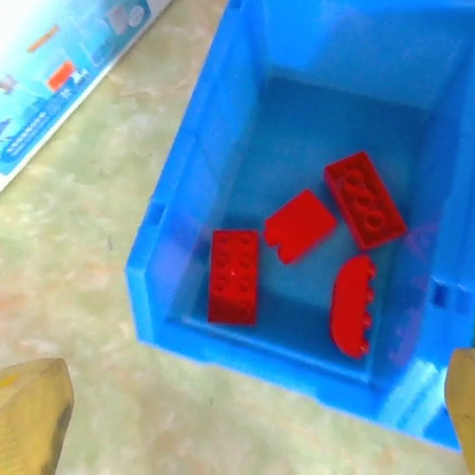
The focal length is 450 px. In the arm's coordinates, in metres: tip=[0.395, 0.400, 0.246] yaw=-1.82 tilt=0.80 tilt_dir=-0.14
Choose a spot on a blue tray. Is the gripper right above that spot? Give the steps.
Blue tray: at (332, 62)
Where the gripper would land: (292, 369)
Offset right in the picture ≈ 0.042 m
Offset up in the picture ≈ 0.217 m
Picture right, in the arm's axes = (cos(yaw), sin(yaw)) = (cos(-1.82), sin(-1.82)) = (-0.247, -0.969)
Picture up, in the arm's axes = (-sin(yaw), cos(yaw)) = (0.969, -0.247)
Move = offset right × picture right + offset up × picture up = 0.042 × (-0.247, -0.969) + 0.217 × (0.969, -0.247) = (0.200, -0.094) m
Target = tip + move = (0.395, 0.400) + (0.200, -0.094) = (0.595, 0.306) m
Length of the move = √(0.200² + (-0.094)²) = 0.221 m
Lined up (within 0.02 m)? 0.221 ≥ 0.02, so no
